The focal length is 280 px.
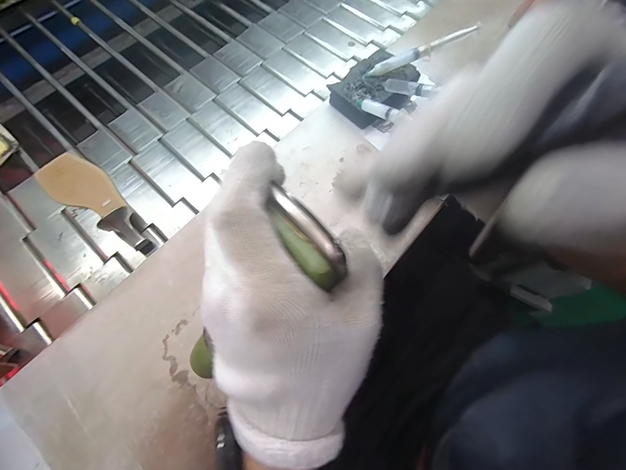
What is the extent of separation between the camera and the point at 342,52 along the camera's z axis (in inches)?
23.57

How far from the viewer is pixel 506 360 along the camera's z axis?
355 mm

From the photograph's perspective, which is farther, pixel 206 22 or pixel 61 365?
pixel 206 22

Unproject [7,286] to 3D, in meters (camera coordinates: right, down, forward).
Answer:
(-0.446, 0.075, 0.415)

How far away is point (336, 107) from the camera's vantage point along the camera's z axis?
0.474 metres

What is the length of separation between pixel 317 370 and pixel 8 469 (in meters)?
0.387

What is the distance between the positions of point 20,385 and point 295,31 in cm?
74.4

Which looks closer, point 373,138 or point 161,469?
point 161,469

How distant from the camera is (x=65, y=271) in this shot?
16.71 inches

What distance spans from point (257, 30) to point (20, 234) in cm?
58.4

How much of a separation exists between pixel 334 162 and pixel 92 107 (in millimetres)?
818

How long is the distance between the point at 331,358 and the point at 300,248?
56 mm

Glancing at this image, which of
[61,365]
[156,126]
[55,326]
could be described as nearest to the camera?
[61,365]

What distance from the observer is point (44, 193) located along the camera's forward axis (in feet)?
1.540

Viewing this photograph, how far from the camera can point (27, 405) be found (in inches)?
12.32

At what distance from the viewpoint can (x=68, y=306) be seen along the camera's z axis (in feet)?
1.327

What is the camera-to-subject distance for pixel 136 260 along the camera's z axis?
0.432 metres

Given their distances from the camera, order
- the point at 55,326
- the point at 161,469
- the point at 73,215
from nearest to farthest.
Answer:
the point at 161,469, the point at 55,326, the point at 73,215

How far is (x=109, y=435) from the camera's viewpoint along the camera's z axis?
30.4 centimetres

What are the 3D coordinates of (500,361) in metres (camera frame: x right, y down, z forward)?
(0.236, 0.159, 0.358)

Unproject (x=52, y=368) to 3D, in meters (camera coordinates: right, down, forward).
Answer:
(-0.295, 0.151, 0.322)

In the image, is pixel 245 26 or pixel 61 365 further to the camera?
pixel 245 26

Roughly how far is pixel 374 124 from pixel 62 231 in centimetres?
51.9
